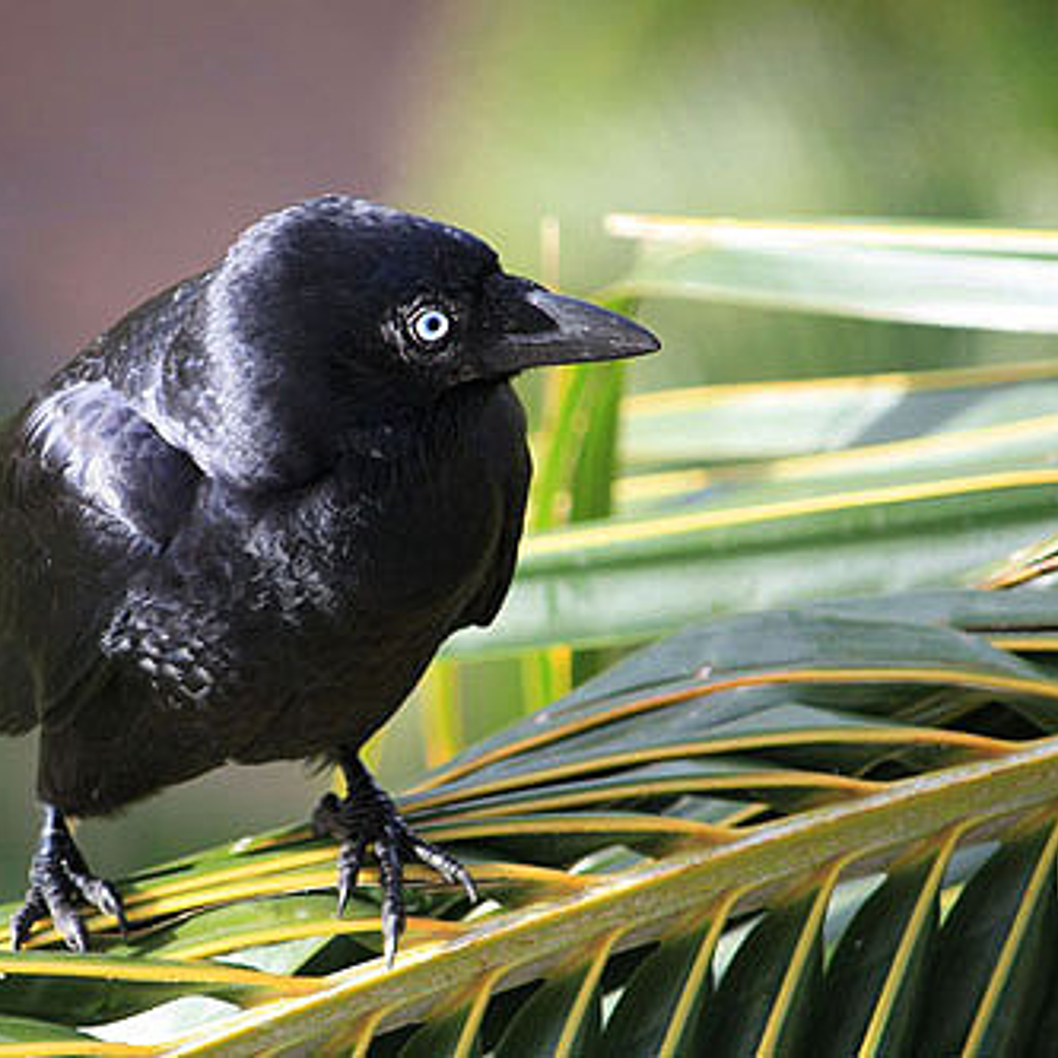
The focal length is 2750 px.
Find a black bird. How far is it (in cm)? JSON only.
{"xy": [252, 529], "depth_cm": 87.3}
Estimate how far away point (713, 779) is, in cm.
79.5
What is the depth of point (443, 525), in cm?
87.5
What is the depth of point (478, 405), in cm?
88.5
